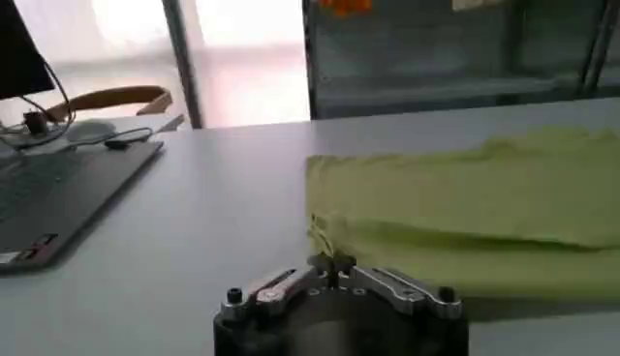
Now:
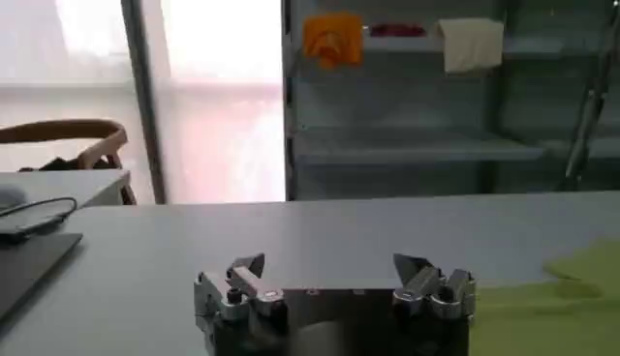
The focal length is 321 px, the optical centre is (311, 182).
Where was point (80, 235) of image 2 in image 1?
[162, 143]
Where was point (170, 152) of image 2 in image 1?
[208, 112]
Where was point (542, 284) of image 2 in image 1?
[484, 149]
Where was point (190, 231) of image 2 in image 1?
[234, 139]
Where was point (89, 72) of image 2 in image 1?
[134, 43]
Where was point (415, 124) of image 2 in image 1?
[431, 68]
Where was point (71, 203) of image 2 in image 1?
[148, 131]
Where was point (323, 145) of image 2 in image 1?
[342, 91]
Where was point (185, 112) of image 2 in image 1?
[219, 74]
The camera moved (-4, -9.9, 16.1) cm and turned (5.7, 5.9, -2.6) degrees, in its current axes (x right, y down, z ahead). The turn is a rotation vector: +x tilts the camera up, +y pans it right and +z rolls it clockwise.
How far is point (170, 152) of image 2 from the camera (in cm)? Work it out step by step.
Match in image 1: (208, 112)
Lens distortion: small
Without the rotation = (208, 112) rotated by (-5.7, -5.9, 2.6) degrees = (175, 137)
Parallax in y = 137 - 152 = -15 px
Pixels from centre = 137 - 182 = -45 px
Depth = (focal length * move down - pixels from centre * move ahead) / parallax = (321 * (-9.9) - (-45) * 16.1) / (-15) = (-3177.9 - (-724.5)) / (-15) = -2453.4 / (-15) = 163.6 cm
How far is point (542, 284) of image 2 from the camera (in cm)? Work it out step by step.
Match in image 1: (484, 149)
Lens distortion: small
Without the rotation = (484, 149) rotated by (-5.7, -5.9, 2.6) degrees = (443, 189)
Parallax in x = 443 - 542 = -99 px
Pixels from centre = 443 - 311 = 132 px
Depth = (focal length * move right - pixels from centre * move ahead) / parallax = (321 * (-4) - 132 * 16.1) / (-99) = (-1284 - 2125.2) / (-99) = -3409.2 / (-99) = 34.4 cm
